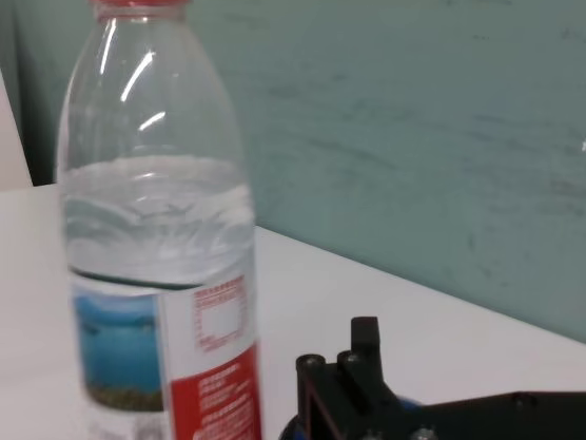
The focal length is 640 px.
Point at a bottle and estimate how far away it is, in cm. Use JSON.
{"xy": [159, 250], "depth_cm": 19.9}
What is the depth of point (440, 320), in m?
0.463
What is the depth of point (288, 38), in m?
0.586
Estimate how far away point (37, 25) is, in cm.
107.2
